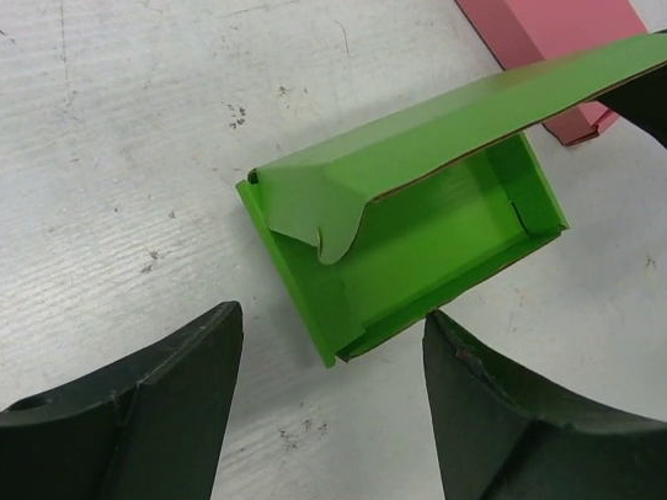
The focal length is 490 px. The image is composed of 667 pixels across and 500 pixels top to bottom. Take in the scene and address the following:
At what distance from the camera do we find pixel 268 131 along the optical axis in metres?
0.235

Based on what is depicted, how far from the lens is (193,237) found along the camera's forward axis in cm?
21.9

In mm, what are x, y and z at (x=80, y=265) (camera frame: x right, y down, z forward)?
(-106, 6, 204)

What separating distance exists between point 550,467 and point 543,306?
0.237 metres

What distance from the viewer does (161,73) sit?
0.735ft

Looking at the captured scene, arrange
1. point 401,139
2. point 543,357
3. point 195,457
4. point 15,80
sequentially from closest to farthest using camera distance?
1. point 195,457
2. point 401,139
3. point 15,80
4. point 543,357

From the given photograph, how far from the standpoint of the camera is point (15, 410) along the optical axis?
0.232 feet

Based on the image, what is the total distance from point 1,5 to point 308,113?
13.6cm

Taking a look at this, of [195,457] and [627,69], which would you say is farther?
[627,69]

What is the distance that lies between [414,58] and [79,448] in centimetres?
25.2

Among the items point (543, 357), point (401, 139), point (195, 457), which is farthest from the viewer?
point (543, 357)

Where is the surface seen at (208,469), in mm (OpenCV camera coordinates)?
(-30, 53, 116)

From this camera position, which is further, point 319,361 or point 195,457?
point 319,361

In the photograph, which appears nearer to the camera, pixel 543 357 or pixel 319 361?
pixel 319 361

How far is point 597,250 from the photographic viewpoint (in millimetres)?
286

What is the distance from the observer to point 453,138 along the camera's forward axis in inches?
4.84

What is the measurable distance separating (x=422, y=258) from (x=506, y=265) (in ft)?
0.125

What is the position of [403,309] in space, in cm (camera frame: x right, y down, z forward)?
(3.0, 2.6, 21.0)

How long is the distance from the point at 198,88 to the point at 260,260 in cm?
8.5

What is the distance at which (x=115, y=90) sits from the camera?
0.217m

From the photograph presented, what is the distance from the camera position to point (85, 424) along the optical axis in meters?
0.063

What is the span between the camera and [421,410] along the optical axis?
0.241m

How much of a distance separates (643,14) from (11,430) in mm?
405
